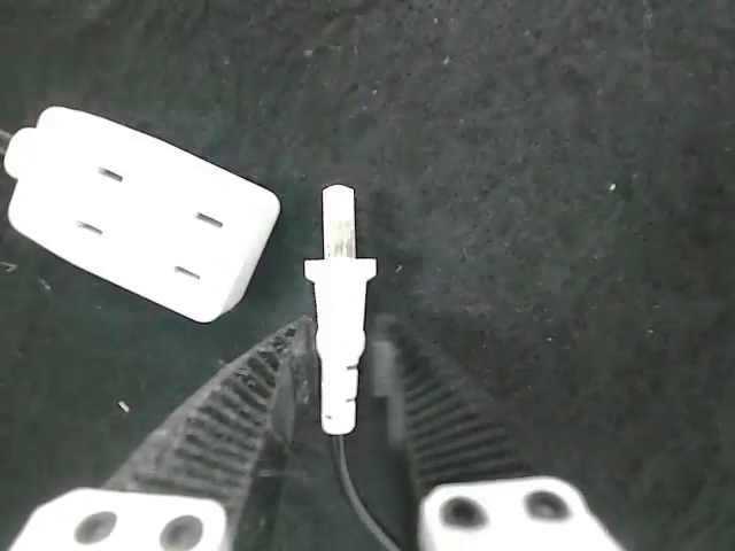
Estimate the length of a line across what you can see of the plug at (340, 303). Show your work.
True size ≈ 5.7 cm
Endpoints: (340, 185), (340, 434)
Size in the image = 434 − 185 = 249 px
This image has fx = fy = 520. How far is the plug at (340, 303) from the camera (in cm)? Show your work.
Depth = focal length × true size ÷ size in the image = 520 × 5.7 ÷ 249 = 11.9 cm
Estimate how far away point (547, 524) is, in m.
0.07
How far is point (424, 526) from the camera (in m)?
0.07
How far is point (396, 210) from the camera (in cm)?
12.4
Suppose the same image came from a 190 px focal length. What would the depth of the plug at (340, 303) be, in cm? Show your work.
Depth = focal length × true size ÷ size in the image = 190 × 5.7 ÷ 249 = 4.3 cm
